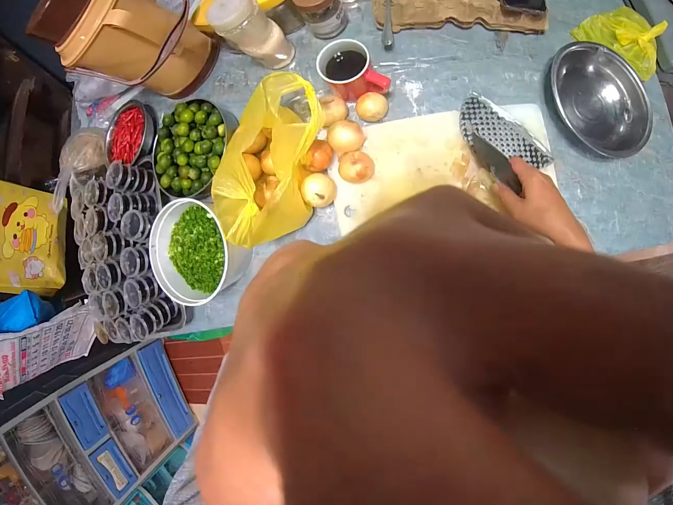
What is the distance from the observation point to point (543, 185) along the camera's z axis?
301 mm

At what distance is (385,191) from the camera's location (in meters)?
0.46

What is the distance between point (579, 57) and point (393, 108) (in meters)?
0.35

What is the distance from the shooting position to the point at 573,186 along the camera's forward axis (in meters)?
0.40

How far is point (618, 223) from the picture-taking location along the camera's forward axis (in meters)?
0.38

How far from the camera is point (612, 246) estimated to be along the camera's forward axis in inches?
15.38

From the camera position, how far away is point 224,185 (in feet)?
1.06

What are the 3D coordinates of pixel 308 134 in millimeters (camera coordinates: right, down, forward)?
(-37, -143, 367)

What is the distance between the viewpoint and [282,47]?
0.44 metres

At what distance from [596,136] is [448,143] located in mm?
269

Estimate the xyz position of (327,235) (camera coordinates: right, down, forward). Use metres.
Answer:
(-0.015, -0.026, 0.511)

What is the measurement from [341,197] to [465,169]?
19.0 cm

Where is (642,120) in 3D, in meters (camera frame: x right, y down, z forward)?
(0.508, -0.253, 0.316)

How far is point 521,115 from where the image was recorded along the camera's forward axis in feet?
1.29

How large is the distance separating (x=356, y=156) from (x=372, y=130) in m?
0.07

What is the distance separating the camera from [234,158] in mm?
356
